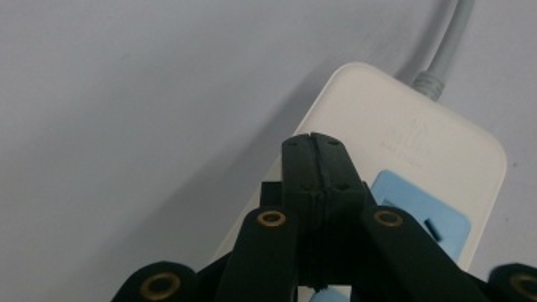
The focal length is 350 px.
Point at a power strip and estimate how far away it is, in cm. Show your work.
Position in the image: (431, 162)
Endpoints: (326, 86), (490, 212)
Size in the image = √((490 − 326)² + (212 − 86)²) = 207 px
Actual size ≈ 7.1 cm
Depth = focal length × actual size / size in the image = 350 × 7.1 / 207 = 12.0 cm
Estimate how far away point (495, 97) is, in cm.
16.2
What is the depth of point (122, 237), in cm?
13.2
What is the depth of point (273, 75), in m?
0.16
